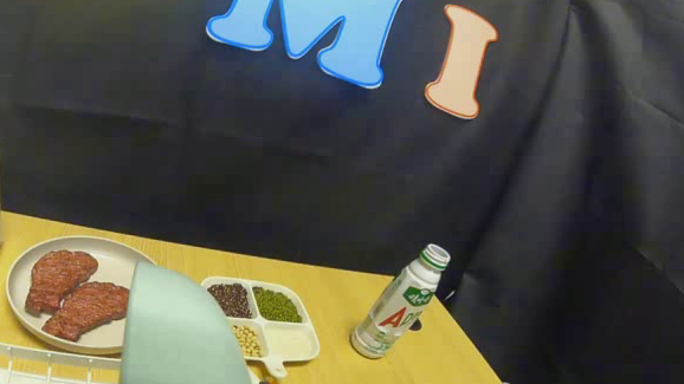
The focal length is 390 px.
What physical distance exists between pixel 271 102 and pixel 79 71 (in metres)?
0.324

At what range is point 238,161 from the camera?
0.659m

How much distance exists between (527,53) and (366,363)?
38.55 inches

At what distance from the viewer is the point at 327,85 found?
2.283 ft

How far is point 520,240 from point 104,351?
0.955 m

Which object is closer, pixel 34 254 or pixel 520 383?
pixel 34 254

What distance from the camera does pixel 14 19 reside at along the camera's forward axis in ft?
1.196

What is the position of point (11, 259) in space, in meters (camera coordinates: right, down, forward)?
(-0.390, 0.084, 0.333)

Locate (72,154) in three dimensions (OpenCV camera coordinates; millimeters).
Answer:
(-411, -82, 499)

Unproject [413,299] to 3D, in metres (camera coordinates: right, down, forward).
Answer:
(0.094, 0.147, 0.458)

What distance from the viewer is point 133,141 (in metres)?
0.548

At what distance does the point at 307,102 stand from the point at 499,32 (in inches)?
23.93

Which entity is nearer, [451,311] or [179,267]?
[179,267]

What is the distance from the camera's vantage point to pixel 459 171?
93.6 cm

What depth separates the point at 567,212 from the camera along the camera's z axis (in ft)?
2.863

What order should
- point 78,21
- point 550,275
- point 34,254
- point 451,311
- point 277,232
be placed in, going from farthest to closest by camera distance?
1. point 451,311
2. point 550,275
3. point 277,232
4. point 78,21
5. point 34,254

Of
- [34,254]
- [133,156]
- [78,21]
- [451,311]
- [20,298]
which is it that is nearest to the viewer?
[20,298]

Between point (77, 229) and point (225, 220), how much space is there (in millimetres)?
282

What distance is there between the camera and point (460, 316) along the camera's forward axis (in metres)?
0.979

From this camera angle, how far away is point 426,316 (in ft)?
2.195

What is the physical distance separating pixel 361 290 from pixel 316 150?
30.4cm

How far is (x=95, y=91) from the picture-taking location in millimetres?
486

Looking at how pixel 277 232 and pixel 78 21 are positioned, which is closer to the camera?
pixel 78 21
